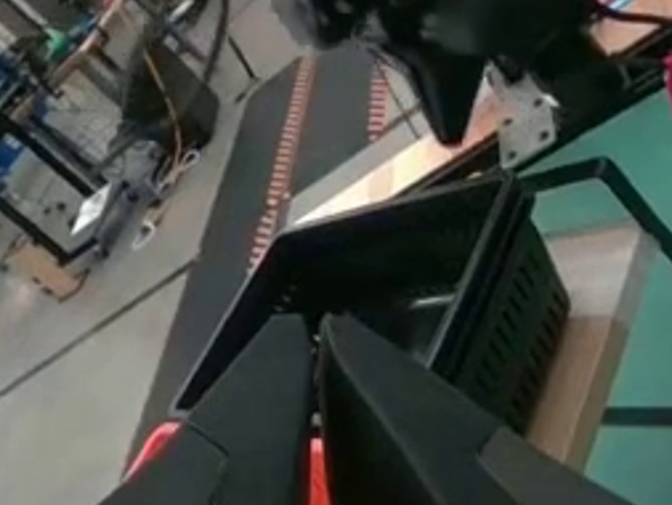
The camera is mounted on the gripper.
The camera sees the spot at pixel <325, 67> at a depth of 3.99 meters.
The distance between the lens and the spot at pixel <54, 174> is 4.93 meters.
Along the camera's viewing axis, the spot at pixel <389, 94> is 3.27 meters out.
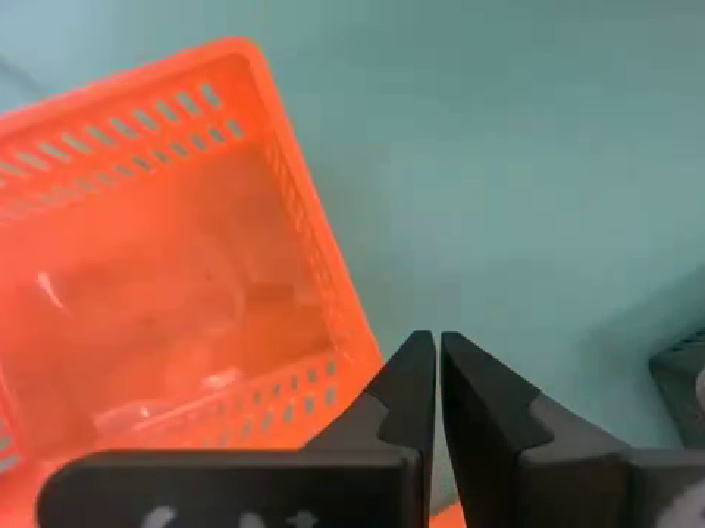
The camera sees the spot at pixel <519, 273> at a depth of 0.20 meters.
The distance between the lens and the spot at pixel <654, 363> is 0.19 meters.
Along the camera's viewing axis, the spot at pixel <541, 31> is 0.20 meters out.
